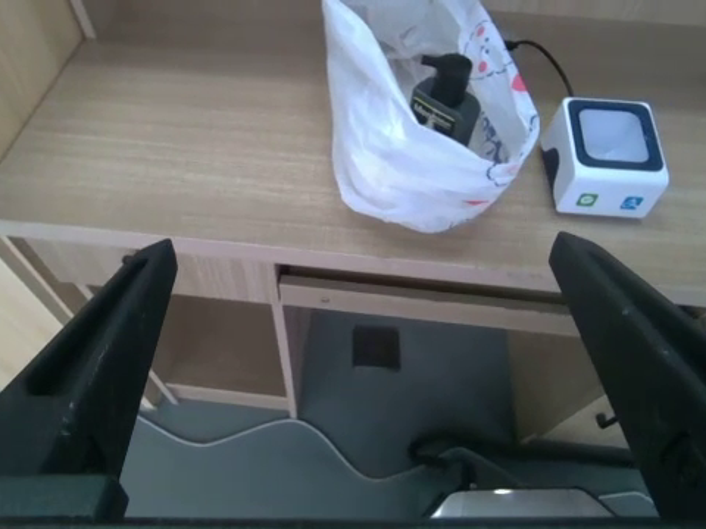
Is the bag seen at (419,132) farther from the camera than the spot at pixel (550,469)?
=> Nope
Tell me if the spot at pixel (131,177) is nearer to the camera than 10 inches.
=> Nope
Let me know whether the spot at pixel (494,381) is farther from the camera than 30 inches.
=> Yep
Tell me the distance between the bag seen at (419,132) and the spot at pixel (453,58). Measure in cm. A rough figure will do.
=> 9 centimetres
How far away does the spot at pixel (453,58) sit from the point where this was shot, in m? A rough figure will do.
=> 0.45 metres
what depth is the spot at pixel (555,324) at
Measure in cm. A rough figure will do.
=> 59 centimetres
